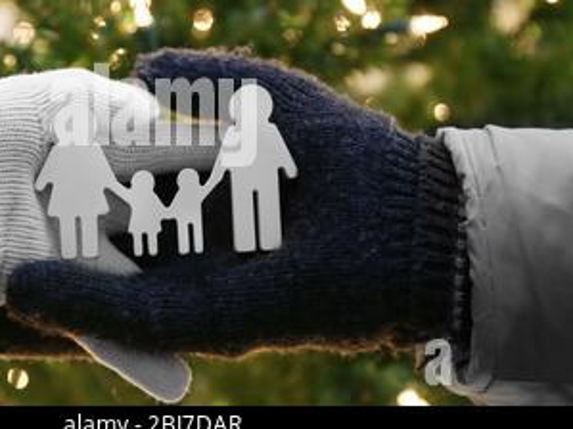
<question>Does the paper figure of man @ 253,169 fit in 6 centimetres of space side to side?
[1] No
[2] Yes</question>
<answer>[2]</answer>
<question>What's the actual width across the dark blue knitted glove @ 322,261?
[1] 6 centimetres
[2] 12 centimetres
[3] 26 centimetres
[4] 55 centimetres</question>
<answer>[2]</answer>
<question>What's the overall length of the paper figure of man @ 253,169?
[1] 13 centimetres
[2] 7 centimetres</question>
<answer>[2]</answer>
<question>How big is the white paper family cutout @ 146,207 along its longest side?
[1] 11 centimetres
[2] 27 centimetres
[3] 42 centimetres
[4] 17 centimetres</question>
<answer>[1]</answer>
<question>Measure longest side of the knit glove cuff @ 428,240.
[1] 30 centimetres
[2] 8 centimetres
[3] 16 centimetres
[4] 55 centimetres</question>
<answer>[2]</answer>
